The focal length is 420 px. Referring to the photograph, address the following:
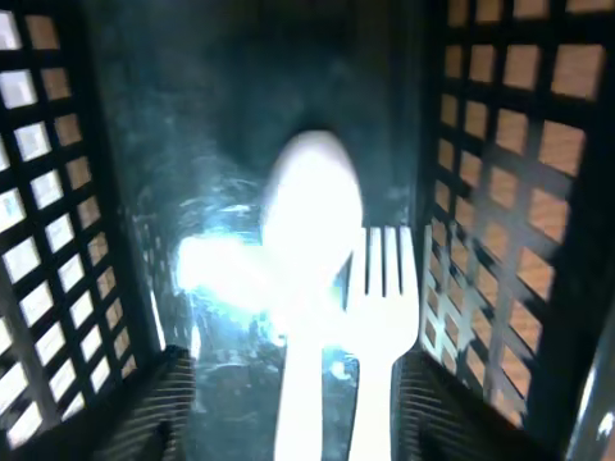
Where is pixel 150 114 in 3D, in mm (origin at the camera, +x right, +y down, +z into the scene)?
(-51, -38, 134)

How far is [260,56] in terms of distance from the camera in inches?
5.02

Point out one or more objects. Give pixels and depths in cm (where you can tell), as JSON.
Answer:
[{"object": "spoon", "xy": [308, 243]}, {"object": "container floor", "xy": [196, 167], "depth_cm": 14.1}]

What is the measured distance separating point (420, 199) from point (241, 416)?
0.123 meters

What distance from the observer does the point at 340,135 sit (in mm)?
137

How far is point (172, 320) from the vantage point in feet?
0.543

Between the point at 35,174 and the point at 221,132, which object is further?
the point at 221,132

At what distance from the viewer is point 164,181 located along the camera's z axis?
0.143m

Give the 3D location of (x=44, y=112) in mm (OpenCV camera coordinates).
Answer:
(-69, -31, 105)

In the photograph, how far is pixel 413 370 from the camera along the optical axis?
0.093m

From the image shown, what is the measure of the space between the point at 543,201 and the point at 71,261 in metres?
0.160

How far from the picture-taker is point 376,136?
5.39 inches

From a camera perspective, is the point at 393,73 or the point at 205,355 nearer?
the point at 393,73

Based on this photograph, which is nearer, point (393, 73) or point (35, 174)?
point (35, 174)

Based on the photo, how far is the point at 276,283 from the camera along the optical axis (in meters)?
0.156

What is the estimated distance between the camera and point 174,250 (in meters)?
0.153

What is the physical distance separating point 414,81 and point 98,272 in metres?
0.118

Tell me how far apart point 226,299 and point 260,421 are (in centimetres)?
6.5
